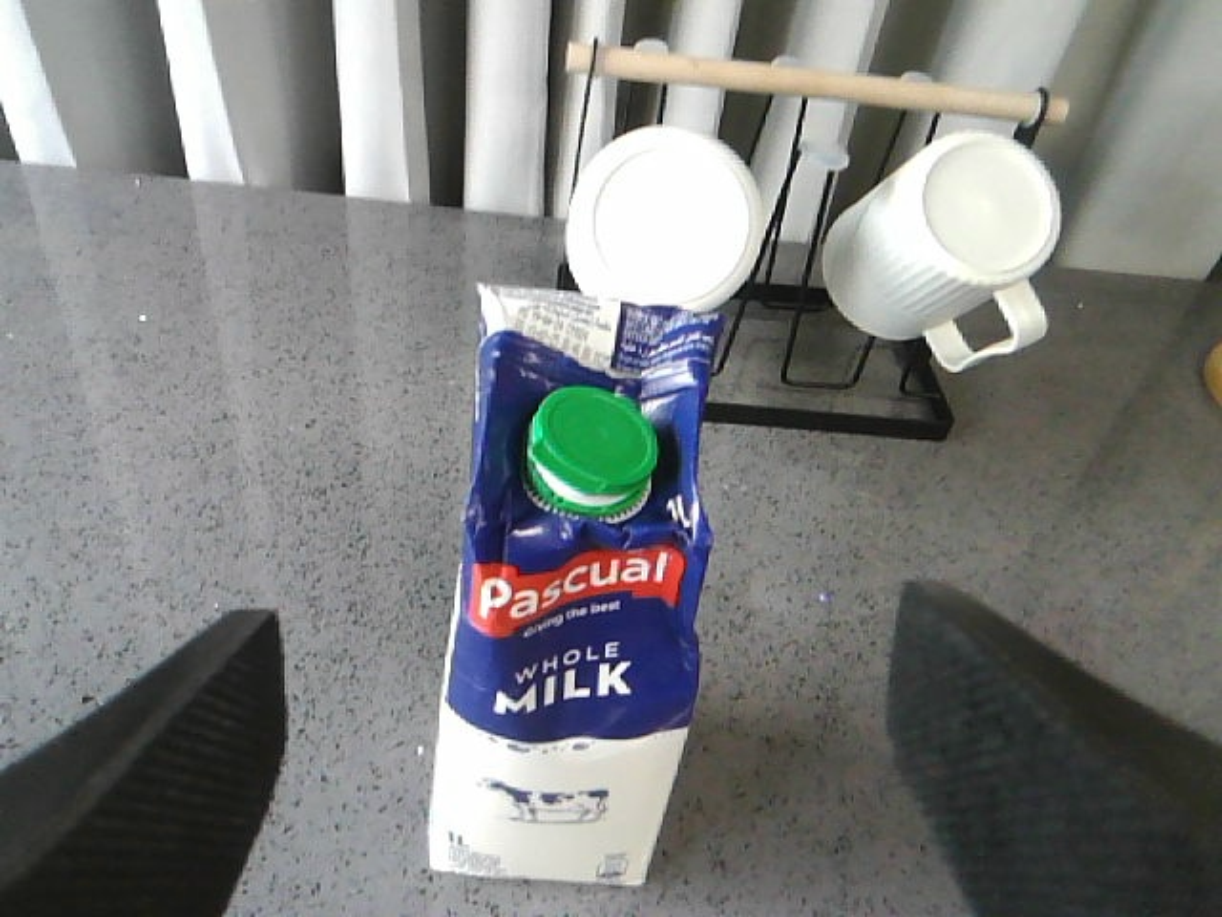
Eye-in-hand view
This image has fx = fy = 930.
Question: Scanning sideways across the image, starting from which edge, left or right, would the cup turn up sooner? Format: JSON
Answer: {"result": "right"}

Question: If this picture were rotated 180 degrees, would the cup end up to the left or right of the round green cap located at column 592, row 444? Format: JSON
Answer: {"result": "left"}

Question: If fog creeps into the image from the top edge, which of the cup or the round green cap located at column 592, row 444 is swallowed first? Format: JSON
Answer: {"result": "the cup"}

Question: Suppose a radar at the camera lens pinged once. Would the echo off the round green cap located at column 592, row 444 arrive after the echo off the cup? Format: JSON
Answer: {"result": "no"}

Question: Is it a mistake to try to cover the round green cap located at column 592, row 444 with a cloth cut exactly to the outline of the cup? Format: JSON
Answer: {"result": "no"}

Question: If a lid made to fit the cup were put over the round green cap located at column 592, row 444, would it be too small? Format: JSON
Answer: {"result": "no"}

